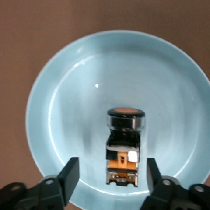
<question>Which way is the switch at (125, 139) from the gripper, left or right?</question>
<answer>Right</answer>
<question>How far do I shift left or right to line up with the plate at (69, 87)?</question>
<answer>Left: 4 cm</answer>
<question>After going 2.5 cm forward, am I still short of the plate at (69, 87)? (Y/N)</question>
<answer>N</answer>
